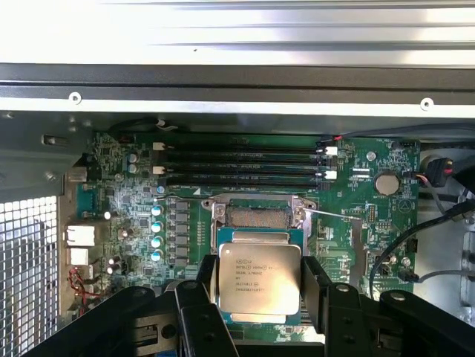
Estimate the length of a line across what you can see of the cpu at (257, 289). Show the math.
Physical span ≈ 4.3 cm
Opposite edges: (256, 322), (259, 230)
Apparent span = √((259 − 256)² + (322 − 230)²) = 92 px
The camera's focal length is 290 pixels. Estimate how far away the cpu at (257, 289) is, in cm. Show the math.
Depth = focal length × physical span / apparent span = 290 × 4.3 / 92 = 13.6 cm
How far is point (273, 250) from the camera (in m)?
0.141
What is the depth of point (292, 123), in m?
0.207
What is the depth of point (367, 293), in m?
0.267
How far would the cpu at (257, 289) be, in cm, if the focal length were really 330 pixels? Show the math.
Depth = focal length × physical span / apparent span = 330 × 4.3 / 92 = 15.4 cm
